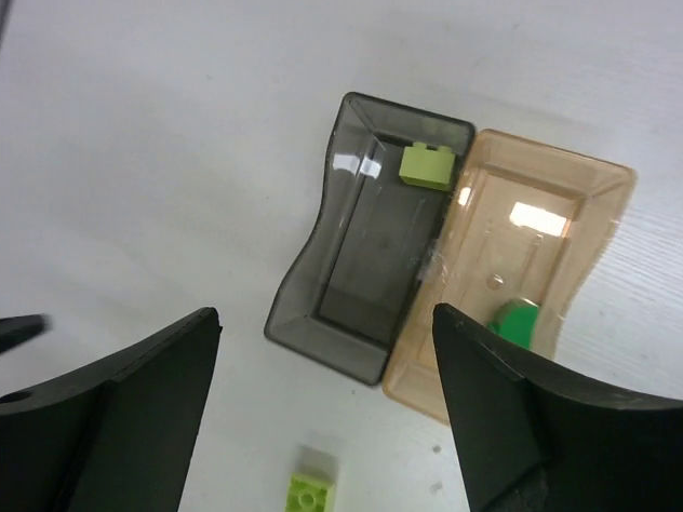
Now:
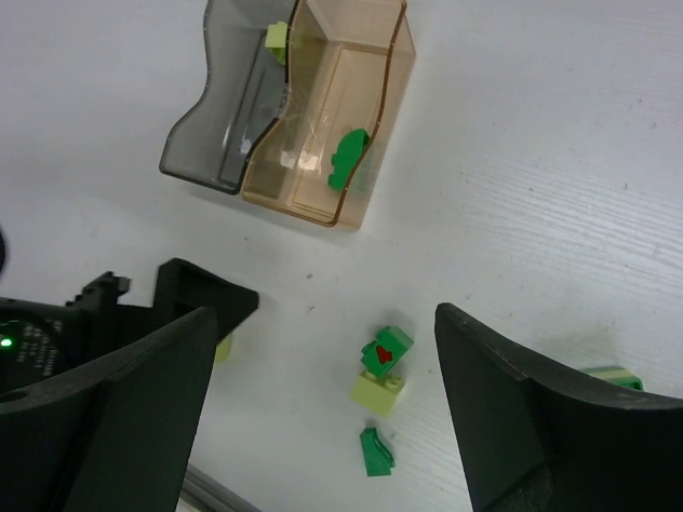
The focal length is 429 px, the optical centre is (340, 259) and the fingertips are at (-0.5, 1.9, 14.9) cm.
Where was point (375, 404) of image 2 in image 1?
out of view
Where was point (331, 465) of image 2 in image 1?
out of view
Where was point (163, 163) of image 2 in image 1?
[269, 326]
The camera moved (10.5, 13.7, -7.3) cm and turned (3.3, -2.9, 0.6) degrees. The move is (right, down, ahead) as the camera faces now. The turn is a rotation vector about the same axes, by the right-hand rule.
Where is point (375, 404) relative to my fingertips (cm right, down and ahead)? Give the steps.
In image 1: out of view, so can't triangulate
Estimated depth ≈ 30.7 cm
Right of the camera = (x − centre x) × depth ÷ focal length = (375 − 340) × 30.7 ÷ 429 = 2.5 cm
Down from the camera = (y − centre y) × depth ÷ focal length = (404 − 259) × 30.7 ÷ 429 = 10.4 cm
From the fingertips = (right, down, depth) − fingertips = (2.5, 10.4, 30.7) − (-0.5, 1.9, 14.9) = (3.0, 8.5, 15.8) cm
Between the fingers? no
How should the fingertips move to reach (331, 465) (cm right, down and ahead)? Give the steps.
In image 1: out of view, so can't triangulate
Estimated depth ≈ 34.8 cm
Right of the camera ≈ -0.7 cm
Down from the camera ≈ 16.9 cm
From the fingertips = (right, down, depth) − fingertips = (-0.7, 16.9, 34.8) − (-0.5, 1.9, 14.9) = (-0.2, 15.0, 19.9) cm
Between the fingers? no
